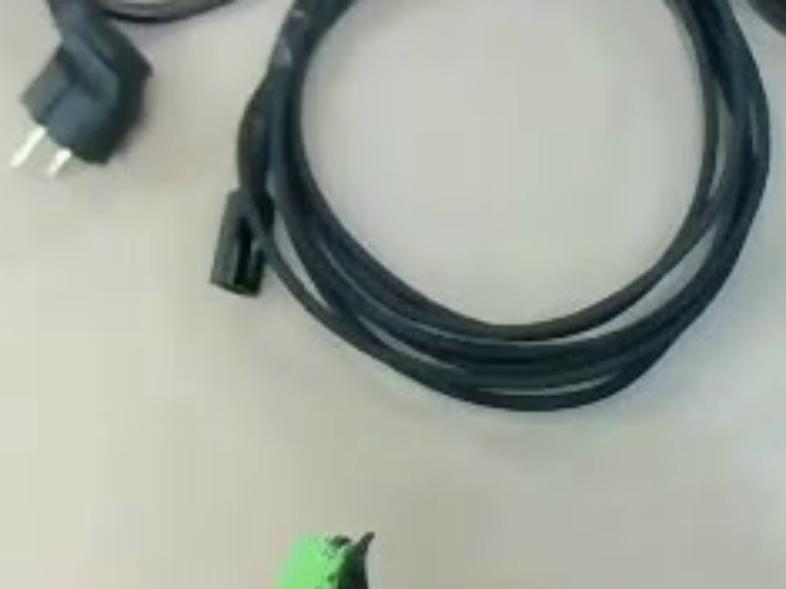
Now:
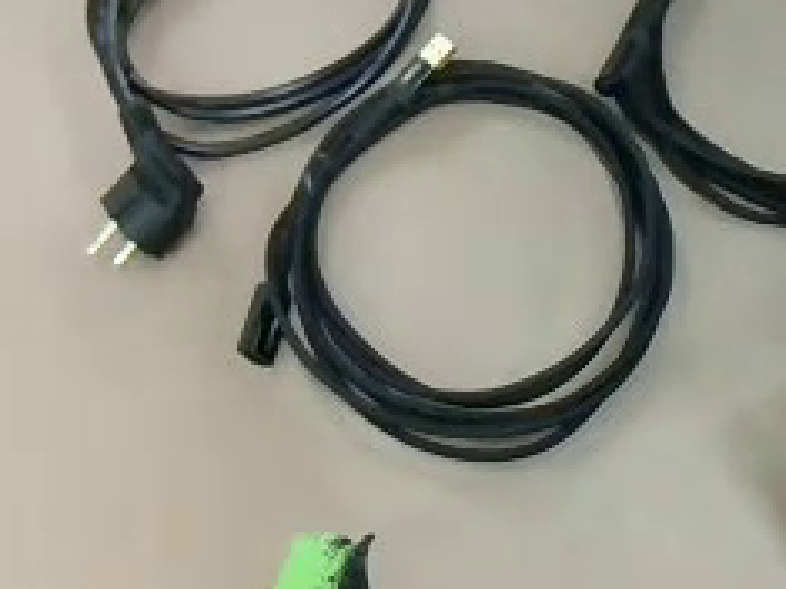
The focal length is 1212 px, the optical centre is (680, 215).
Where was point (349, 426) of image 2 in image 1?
[358, 370]
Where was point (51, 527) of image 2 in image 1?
[6, 522]
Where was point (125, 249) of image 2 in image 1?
[58, 156]
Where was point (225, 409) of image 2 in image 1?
[201, 354]
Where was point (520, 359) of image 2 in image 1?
[571, 280]
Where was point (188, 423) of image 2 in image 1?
[158, 378]
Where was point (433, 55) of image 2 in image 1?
out of view
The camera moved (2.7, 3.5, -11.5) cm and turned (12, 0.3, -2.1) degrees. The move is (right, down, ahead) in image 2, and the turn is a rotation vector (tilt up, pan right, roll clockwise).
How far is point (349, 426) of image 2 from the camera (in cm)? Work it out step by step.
Same point in image 1: (358, 370)
Lens distortion: too large to triangulate
Depth ≈ 45.3 cm
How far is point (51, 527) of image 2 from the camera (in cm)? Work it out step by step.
Same point in image 1: (6, 522)
Lens distortion: too large to triangulate
Depth ≈ 42.5 cm
